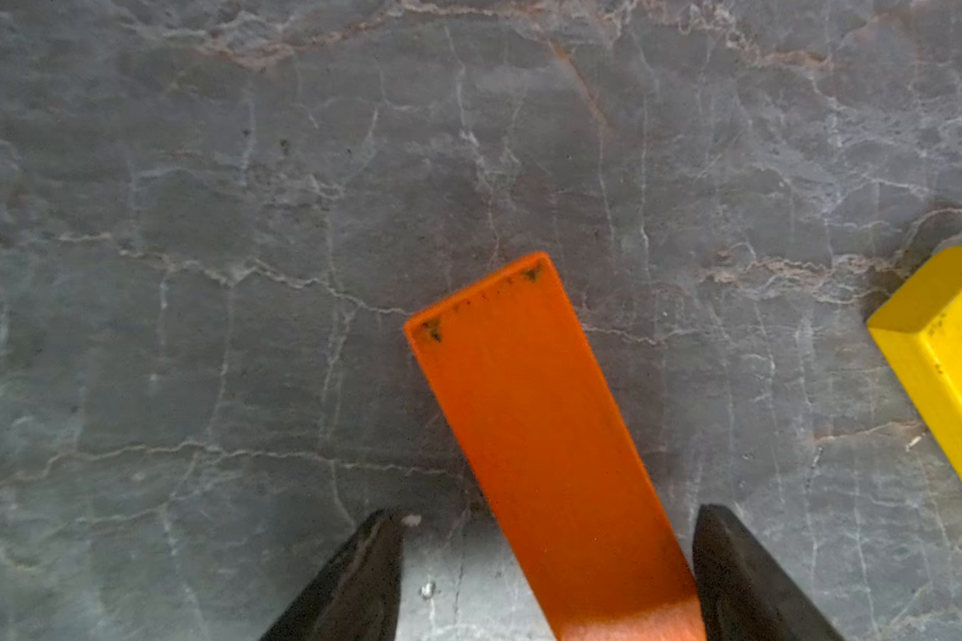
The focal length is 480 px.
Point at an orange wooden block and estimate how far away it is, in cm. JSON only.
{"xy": [501, 345], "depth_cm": 8.1}
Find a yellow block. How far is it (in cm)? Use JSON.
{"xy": [960, 331], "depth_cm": 10.1}
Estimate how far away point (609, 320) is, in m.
0.101
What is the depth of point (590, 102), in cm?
9.8
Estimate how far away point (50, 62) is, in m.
0.080
